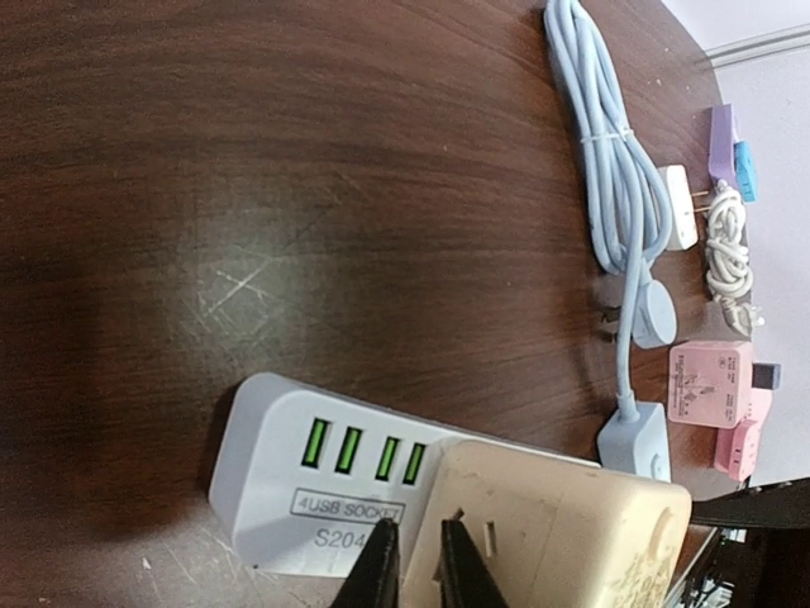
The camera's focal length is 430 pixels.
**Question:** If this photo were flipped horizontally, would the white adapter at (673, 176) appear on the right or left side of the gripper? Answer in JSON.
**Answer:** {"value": "left"}

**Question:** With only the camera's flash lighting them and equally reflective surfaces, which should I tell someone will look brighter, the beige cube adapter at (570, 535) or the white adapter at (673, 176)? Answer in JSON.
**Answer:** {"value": "the beige cube adapter"}

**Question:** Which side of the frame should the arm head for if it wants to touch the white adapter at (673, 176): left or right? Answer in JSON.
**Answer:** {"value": "right"}

